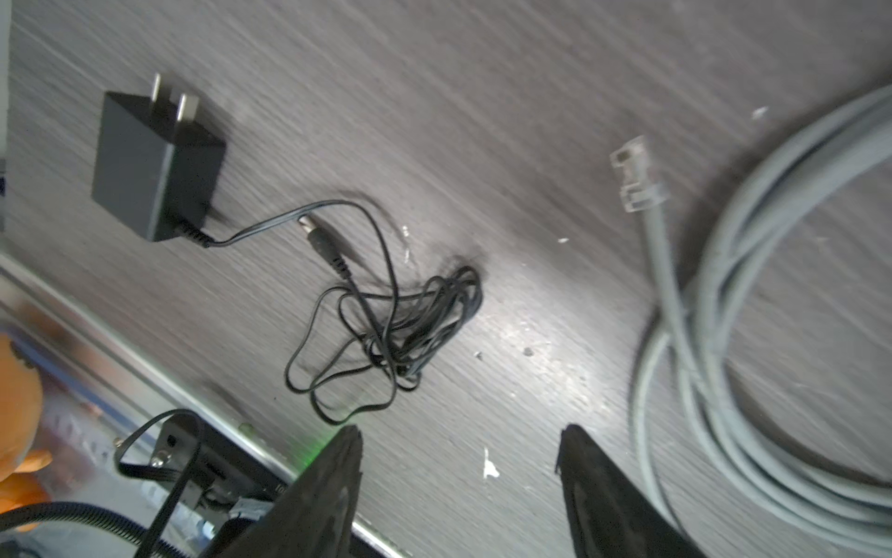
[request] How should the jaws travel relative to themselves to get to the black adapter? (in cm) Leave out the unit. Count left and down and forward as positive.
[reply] 11.9, -6.9, 7.1
